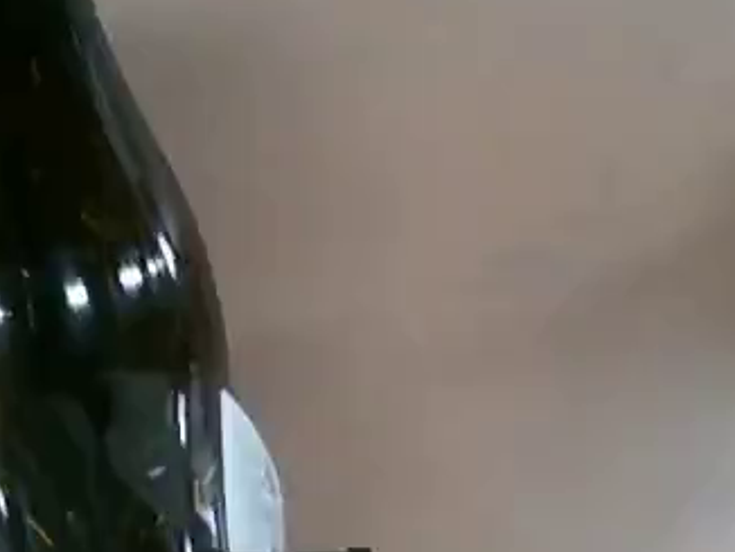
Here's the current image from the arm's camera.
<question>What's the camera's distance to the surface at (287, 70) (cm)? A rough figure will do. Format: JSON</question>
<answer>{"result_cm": 28}</answer>
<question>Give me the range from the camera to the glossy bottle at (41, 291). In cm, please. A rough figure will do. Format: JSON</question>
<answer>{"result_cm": 20}</answer>
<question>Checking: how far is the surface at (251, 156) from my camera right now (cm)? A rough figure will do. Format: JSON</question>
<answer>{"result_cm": 28}</answer>
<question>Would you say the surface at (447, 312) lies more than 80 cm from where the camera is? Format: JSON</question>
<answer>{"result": false}</answer>
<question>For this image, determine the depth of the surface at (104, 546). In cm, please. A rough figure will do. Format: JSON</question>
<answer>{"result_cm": 21}</answer>
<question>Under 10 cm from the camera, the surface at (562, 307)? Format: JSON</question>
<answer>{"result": false}</answer>
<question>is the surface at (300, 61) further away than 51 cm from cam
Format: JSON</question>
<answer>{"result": false}</answer>
